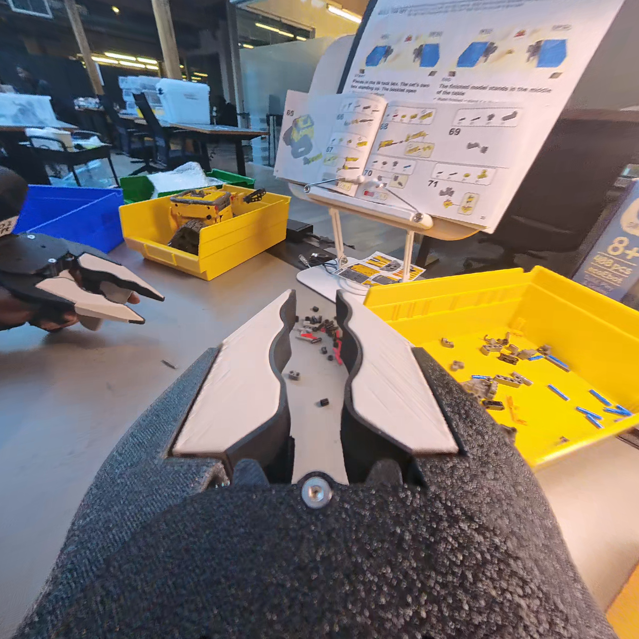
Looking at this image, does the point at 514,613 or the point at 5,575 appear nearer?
the point at 514,613

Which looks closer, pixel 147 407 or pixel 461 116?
pixel 147 407

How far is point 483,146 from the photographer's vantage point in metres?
0.31

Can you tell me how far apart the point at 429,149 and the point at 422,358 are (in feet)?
1.16

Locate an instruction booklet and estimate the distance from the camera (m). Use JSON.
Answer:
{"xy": [397, 145], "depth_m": 0.361}

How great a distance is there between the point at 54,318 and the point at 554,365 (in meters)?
0.64

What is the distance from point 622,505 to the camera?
0.24m

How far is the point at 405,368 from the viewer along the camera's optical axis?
0.09 meters

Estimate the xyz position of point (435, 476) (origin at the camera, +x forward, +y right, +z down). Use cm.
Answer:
(5.8, 2.5, 3.4)

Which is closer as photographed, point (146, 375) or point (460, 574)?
point (460, 574)

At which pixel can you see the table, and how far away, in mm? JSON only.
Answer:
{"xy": [86, 397], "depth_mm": 295}

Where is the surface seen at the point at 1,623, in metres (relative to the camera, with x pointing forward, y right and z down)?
(0.165, -0.196, 0.187)

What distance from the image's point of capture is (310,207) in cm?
344.7

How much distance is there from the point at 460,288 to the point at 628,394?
218 mm

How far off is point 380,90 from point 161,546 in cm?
49.8

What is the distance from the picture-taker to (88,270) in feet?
1.06

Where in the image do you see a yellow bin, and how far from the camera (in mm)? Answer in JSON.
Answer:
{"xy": [518, 311], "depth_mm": 420}

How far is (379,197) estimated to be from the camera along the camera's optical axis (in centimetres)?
37.7

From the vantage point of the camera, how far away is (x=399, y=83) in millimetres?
359

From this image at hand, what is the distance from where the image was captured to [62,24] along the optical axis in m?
4.61
